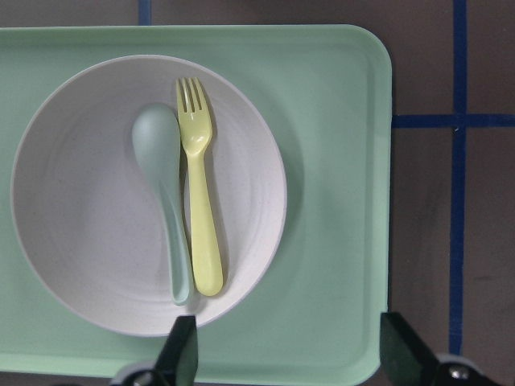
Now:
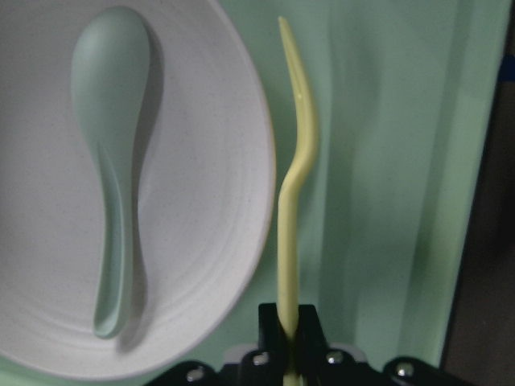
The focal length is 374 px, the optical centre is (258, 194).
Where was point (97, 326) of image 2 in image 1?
[175, 297]
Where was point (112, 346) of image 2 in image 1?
[183, 311]
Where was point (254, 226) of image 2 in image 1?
[274, 215]
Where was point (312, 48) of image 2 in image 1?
[294, 116]
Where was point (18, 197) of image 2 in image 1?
[105, 220]
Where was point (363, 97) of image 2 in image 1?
[325, 140]
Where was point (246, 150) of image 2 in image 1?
[264, 174]
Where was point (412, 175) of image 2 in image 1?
[356, 180]
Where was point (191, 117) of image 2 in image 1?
[226, 158]
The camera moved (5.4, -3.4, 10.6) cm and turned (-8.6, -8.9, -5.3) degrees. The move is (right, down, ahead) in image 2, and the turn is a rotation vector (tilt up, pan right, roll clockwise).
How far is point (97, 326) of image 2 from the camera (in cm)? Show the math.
Match in image 1: (175, 297)
Lens distortion: small
With the camera's turn undone = (175, 297) rotated by (8.6, 8.9, 5.3) degrees = (230, 232)
Shift in x = 230 − 97 = 133 px
Pixels from centre = 230 − 258 = -28 px
Depth = (focal length × move right − pixels from centre × move ahead) / shift = (374 × 5.4 − (-28) × 10.6) / 133 = (2019.6 − (-296.8)) / 133 = 2316.4 / 133 = 17.4 cm
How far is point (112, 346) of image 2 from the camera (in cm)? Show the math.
Match in image 1: (183, 311)
Lens distortion: small
With the camera's turn undone = (183, 311) rotated by (8.6, 8.9, 5.3) degrees = (236, 246)
Shift in x = 236 − 112 = 124 px
Pixels from centre = 236 − 258 = -22 px
Depth = (focal length × move right − pixels from centre × move ahead) / shift = (374 × 5.4 − (-22) × 10.6) / 124 = (2019.6 − (-233.2)) / 124 = 2252.8 / 124 = 18.2 cm
